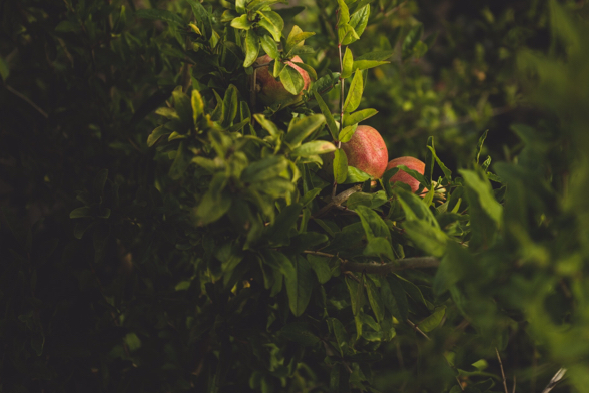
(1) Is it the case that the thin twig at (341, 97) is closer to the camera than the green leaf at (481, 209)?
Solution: Nope.
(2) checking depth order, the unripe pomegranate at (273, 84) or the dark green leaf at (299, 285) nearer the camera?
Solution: dark green leaf
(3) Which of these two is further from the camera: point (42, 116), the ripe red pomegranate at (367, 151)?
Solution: point (42, 116)
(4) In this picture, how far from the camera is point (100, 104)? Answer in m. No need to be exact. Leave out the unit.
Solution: 0.88
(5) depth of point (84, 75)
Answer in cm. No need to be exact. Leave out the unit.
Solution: 86
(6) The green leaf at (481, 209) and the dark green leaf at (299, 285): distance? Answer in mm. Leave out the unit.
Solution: 224
